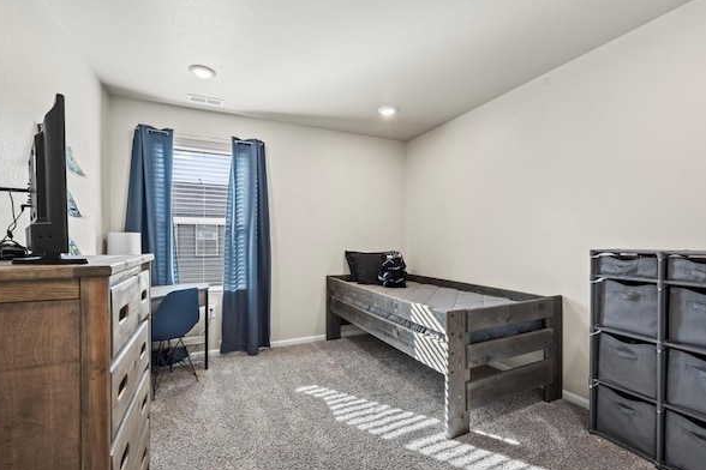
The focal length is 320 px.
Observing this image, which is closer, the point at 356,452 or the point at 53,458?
the point at 53,458

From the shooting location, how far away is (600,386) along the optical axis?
1.94m

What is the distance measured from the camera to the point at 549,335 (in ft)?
7.68

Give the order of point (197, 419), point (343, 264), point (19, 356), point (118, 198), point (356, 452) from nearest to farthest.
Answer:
1. point (19, 356)
2. point (356, 452)
3. point (197, 419)
4. point (118, 198)
5. point (343, 264)

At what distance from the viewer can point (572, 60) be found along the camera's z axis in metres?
2.37

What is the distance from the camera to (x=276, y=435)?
1.91m

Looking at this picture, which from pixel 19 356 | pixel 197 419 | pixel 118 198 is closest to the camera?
pixel 19 356

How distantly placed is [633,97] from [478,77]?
102 centimetres

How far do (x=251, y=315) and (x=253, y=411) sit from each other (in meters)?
1.19

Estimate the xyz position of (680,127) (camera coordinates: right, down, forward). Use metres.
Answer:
(1.88, -0.62, 1.86)

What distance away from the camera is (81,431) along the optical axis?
80 centimetres

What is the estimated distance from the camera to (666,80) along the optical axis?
6.29ft

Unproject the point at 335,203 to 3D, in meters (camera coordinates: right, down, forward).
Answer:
(-0.22, -0.38, 3.85)

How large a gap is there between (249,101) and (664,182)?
3.21m

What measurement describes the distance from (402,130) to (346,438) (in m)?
3.22

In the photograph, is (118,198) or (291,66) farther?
(118,198)

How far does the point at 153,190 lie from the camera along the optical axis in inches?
118

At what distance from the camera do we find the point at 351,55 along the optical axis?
2277mm

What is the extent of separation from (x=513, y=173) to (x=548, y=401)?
183 cm

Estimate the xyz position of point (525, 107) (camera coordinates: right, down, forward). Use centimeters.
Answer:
(145, -108, 271)

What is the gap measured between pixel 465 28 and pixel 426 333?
6.54ft

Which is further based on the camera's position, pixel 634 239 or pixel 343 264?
pixel 343 264

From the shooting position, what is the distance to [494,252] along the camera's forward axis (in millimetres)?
2953
